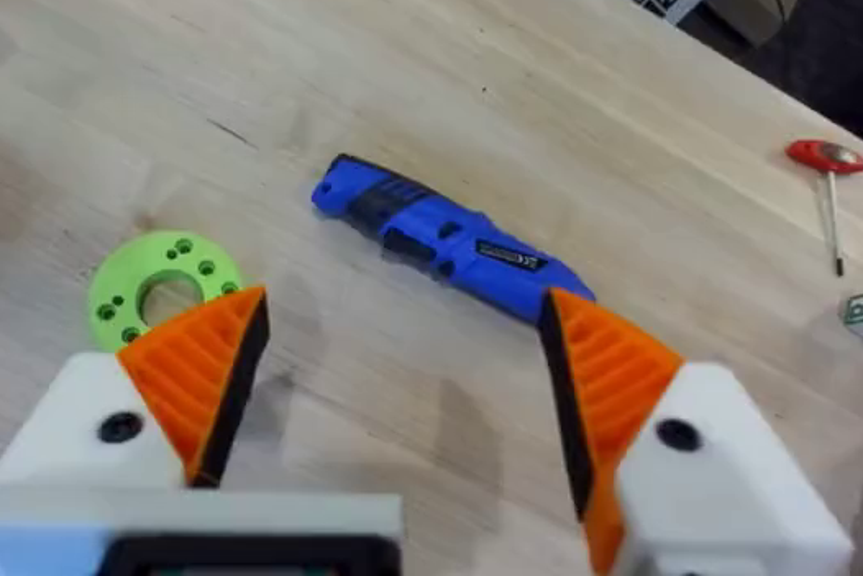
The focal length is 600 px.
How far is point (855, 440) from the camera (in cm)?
47.3
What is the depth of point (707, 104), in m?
0.540
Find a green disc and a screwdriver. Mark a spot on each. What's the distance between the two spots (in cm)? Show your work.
Green disc: pixel (159, 256), depth ≈ 35.8 cm
Screwdriver: pixel (824, 156), depth ≈ 54.0 cm
Offset in the image plane ≈ 53.8 cm
Depth offset = 54.0 − 35.8 = 18.2 cm
Distance = √(offset in the image plane² + depth offset²) = √(53.8² + 18.2²) = 56.8 cm
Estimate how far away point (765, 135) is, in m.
0.547
